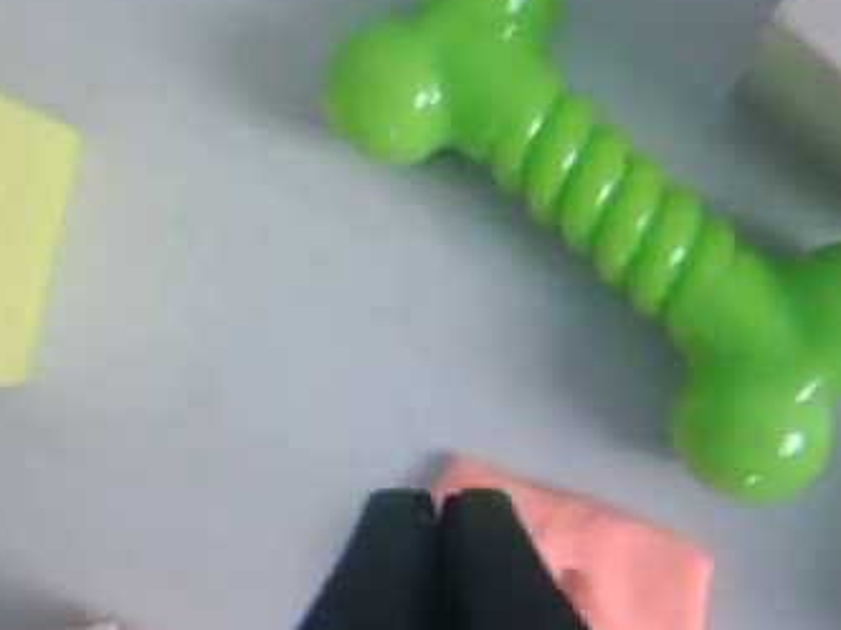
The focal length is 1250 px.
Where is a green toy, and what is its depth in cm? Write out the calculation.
Pixel: (794, 335)
Opposite edges: (413, 12), (831, 395)
Span in the image = √((831 - 413)² + (395 - 12)²) = 567 px
True span ≈ 11.5 cm
Distance = focal length · true span / span in the image = 1250 · 11.5 / 567 = 25.4 cm
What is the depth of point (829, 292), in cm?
24.7
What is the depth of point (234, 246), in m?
0.289
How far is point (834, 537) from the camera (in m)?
0.269
